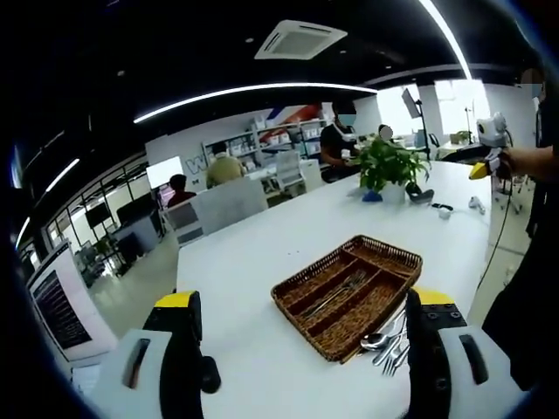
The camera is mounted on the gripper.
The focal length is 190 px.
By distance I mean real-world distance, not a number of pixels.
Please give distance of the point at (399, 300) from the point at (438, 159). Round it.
As the crow flies, the point at (399, 300) to the point at (438, 159) is 3.3 m.
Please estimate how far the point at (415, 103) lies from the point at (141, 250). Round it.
Taking depth into account, the point at (415, 103) and the point at (141, 250) are 5.3 m apart.
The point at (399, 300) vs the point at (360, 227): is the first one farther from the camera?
no
